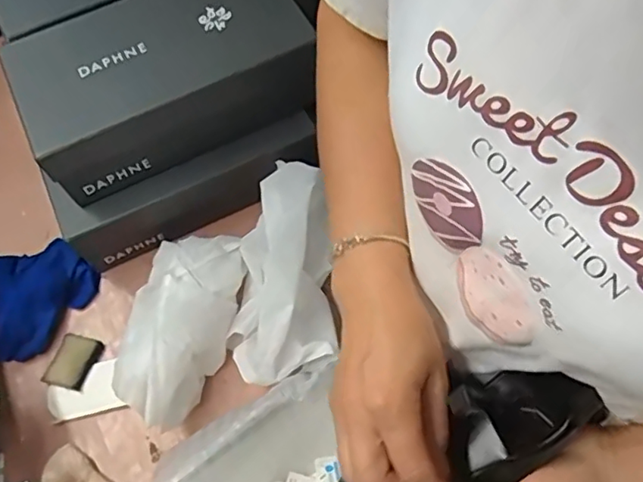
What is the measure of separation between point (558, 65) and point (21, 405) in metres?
0.62

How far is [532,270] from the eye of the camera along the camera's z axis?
269 millimetres

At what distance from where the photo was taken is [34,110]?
0.55 m

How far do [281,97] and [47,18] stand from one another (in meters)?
0.26

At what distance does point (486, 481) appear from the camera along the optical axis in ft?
1.09

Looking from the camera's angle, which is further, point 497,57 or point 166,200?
point 166,200

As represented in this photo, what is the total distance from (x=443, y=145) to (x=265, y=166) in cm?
39.1

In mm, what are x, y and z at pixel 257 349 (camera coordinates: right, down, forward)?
(-63, 109, 569)

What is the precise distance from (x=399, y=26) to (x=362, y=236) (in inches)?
5.08

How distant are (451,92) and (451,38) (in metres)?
0.02

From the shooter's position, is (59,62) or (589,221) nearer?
(589,221)

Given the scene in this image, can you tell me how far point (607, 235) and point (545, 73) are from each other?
7.1 centimetres

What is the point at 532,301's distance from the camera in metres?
0.28

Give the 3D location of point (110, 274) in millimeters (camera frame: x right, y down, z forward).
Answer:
(-253, 40, 685)

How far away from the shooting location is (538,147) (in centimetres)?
24.7

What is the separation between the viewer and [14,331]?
62.5 centimetres

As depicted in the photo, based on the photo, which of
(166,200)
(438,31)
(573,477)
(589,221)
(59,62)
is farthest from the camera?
(166,200)

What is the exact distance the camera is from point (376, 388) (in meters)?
0.32

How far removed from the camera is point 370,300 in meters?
0.35

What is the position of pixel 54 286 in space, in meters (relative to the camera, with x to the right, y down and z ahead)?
(-0.304, 0.052, 0.651)

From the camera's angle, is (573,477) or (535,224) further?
(573,477)

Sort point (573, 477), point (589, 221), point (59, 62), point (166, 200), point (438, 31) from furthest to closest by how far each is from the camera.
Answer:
point (166, 200), point (59, 62), point (573, 477), point (438, 31), point (589, 221)

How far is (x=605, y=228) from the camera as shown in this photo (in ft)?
0.77
